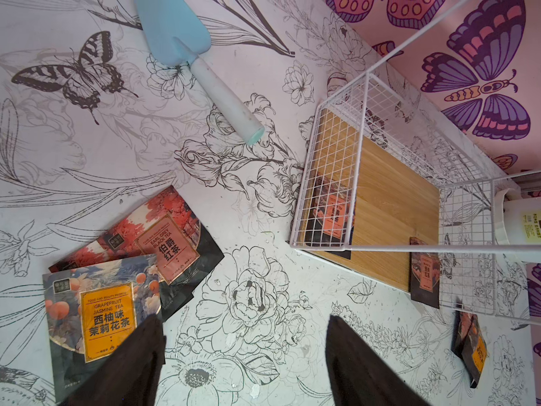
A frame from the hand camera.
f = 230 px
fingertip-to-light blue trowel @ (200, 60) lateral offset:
left 0.049 meters
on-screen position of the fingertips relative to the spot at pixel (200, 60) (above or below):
below
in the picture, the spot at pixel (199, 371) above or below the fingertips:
below
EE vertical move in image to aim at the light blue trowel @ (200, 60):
up
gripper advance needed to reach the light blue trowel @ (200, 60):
0.220 meters
